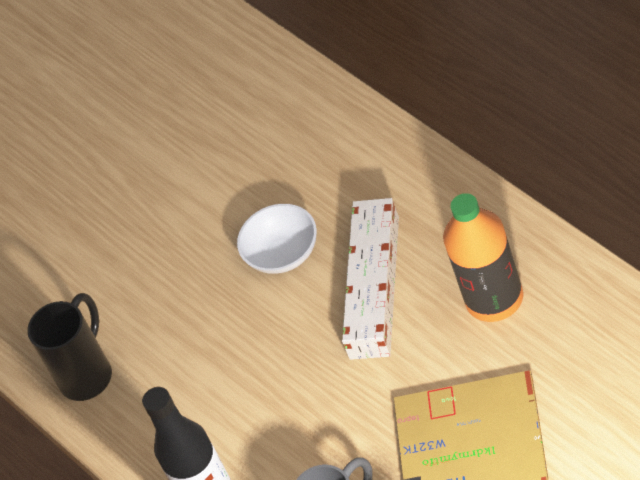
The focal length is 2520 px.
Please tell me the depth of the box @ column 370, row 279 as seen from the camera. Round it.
2.9 metres.

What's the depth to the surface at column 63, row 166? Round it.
3.2 metres.

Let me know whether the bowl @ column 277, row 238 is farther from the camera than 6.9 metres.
Nope.

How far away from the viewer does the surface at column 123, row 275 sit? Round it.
3.0 metres.

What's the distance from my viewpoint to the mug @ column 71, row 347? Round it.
2.9 metres.

